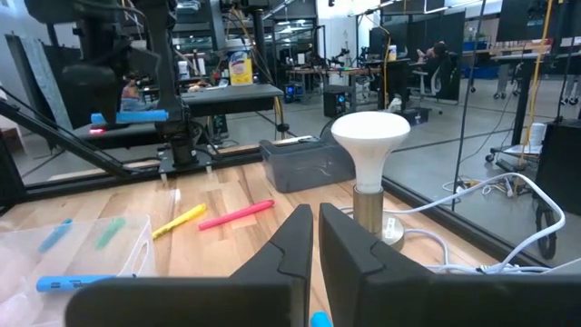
Question: To put a marker next to the lamp at x=369, y=132 on the side nearest the slim pink plastic marker at x=265, y=204, should it go on the right or left of the lamp at x=369, y=132 in the photo?
Answer: left

Question: Using only one horizontal arrow key, which one, right or left, walks a crosshair from the slim pink plastic marker at x=265, y=204 onto the lamp at x=369, y=132?
Answer: right

Question: Ranked by vertical place in the image, with rank 1 nearest the top edge, which of the lamp at x=369, y=132 or the slim pink plastic marker at x=265, y=204 has the higher-numbered rank?
Answer: the slim pink plastic marker

